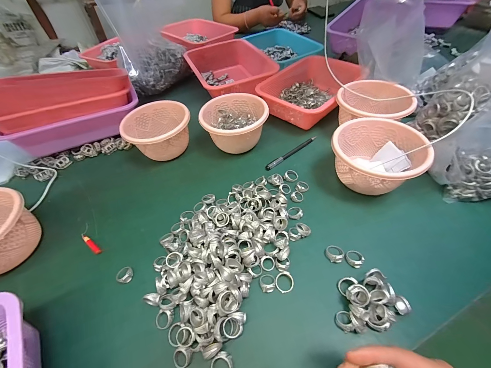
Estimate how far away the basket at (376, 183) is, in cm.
39.2
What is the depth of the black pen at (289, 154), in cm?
48.0
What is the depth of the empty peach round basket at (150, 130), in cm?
49.9
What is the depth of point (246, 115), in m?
0.457
